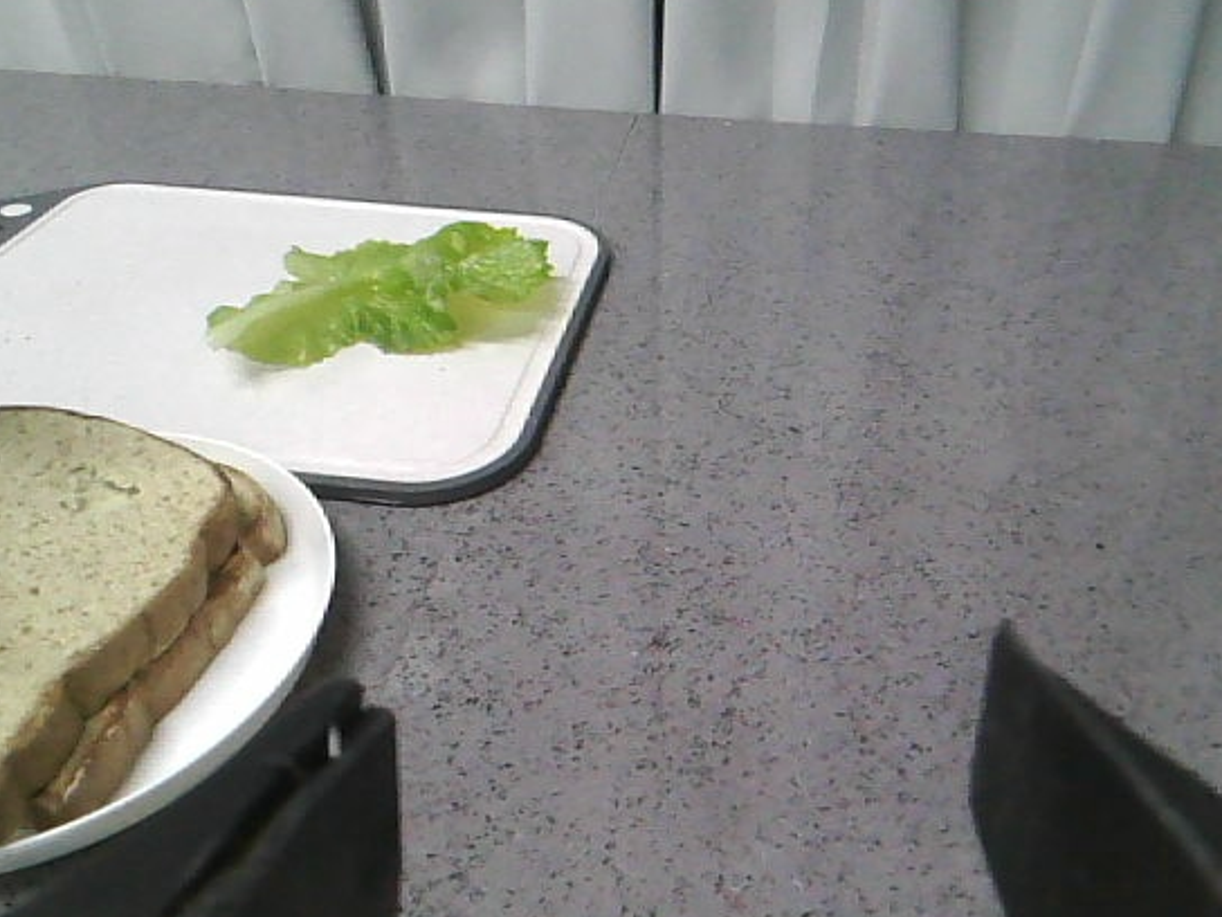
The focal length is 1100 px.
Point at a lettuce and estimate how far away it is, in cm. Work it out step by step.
Pixel: (391, 295)
Endpoints: (208, 323), (550, 271)
Size in the image = sqrt((550 - 208)^2 + (323 - 271)^2) = 346 px
Real size: about 15.0 cm
Distance = focal length * real size / size in the image = 1100 * 15.0 / 346 = 47.7 cm
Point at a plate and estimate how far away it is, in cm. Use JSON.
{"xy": [239, 693], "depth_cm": 33.1}
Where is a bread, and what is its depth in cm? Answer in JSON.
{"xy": [97, 540], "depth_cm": 34.4}
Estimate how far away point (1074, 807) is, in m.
0.091
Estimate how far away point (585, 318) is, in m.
0.532
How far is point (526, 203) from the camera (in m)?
0.641
